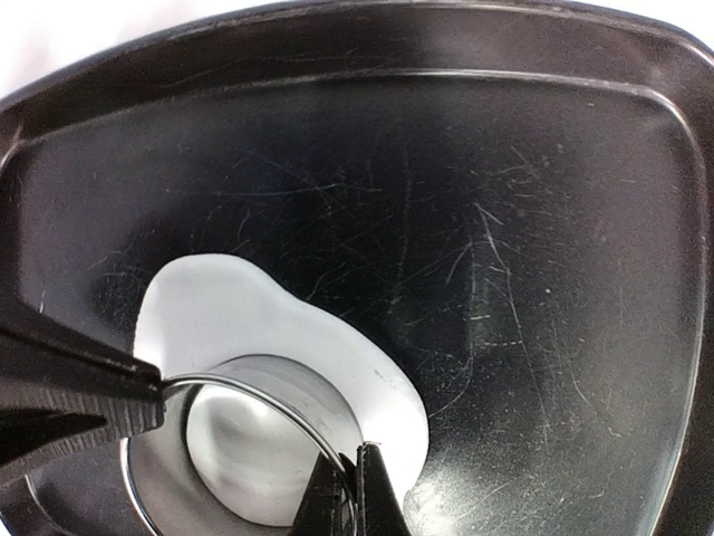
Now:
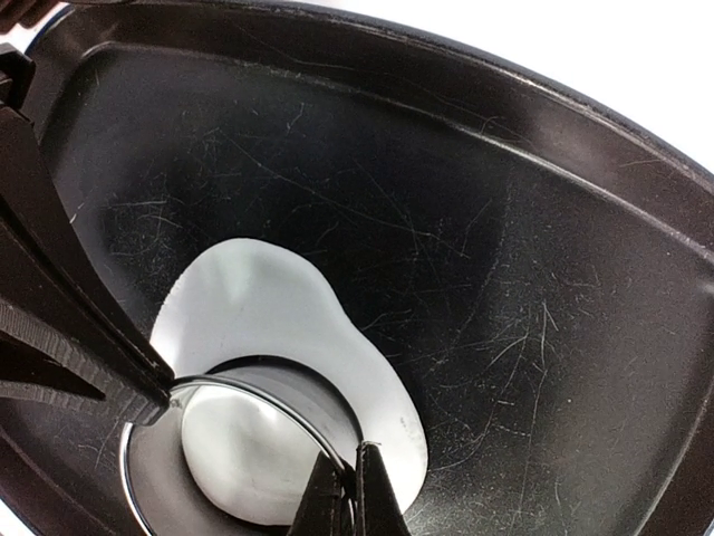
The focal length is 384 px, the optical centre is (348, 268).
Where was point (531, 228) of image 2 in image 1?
[431, 137]
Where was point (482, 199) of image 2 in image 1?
[372, 131]
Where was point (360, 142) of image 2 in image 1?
[243, 131]
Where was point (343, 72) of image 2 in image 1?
[208, 78]
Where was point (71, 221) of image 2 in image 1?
[42, 310]
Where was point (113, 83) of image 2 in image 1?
[33, 176]
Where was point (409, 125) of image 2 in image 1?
[280, 96]
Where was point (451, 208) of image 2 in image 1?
[345, 152]
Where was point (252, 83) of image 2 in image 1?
[139, 123]
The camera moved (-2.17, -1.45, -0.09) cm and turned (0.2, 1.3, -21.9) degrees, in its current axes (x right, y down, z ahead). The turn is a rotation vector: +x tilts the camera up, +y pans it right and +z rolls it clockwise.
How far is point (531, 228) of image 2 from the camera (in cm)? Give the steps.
In image 1: (431, 137)
Lens distortion: too large to triangulate
Depth by eye ≈ 10.9 cm
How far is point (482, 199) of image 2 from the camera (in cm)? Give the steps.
In image 1: (372, 131)
Lens distortion: small
With the camera's turn undone = (372, 131) rotated by (-0.2, -1.3, 21.9) degrees = (412, 150)
Disparity in x = 412 − 482 = -70 px
Pixels from centre = 412 − 348 = 64 px
Depth = (focal length × move right − pixels from centre × move ahead) ÷ disparity = (384 × (-2.17) − 64 × (-0.09)) ÷ (-70) = (-833.28 − (-5.76)) ÷ (-70) = -827.52 ÷ (-70) = 11.8 cm
